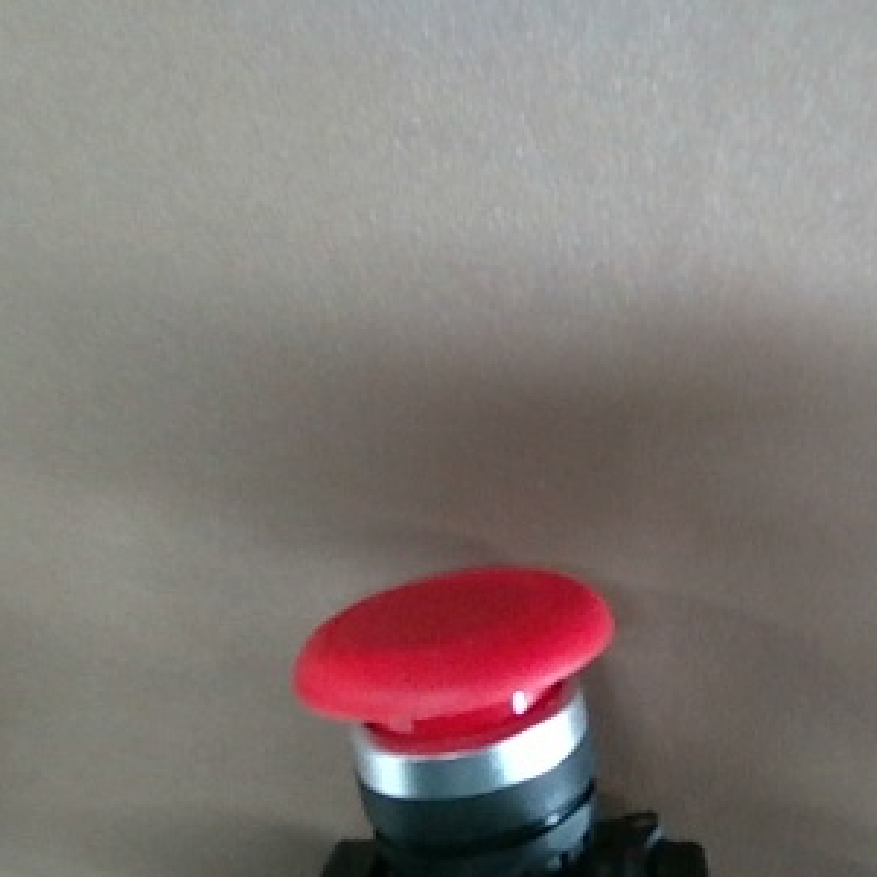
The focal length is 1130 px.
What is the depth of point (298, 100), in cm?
14.8
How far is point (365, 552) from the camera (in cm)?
16.0
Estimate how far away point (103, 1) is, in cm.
14.7
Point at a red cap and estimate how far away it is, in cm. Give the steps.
Pixel: (447, 659)
Edge pixels: (294, 680), (606, 641)
Size in the image = sqrt((606 - 294)^2 + (680 - 641)^2) = 314 px
Actual size: about 3.9 cm
Depth = focal length * actual size / size in the image = 1130 * 3.9 / 314 = 14.0 cm
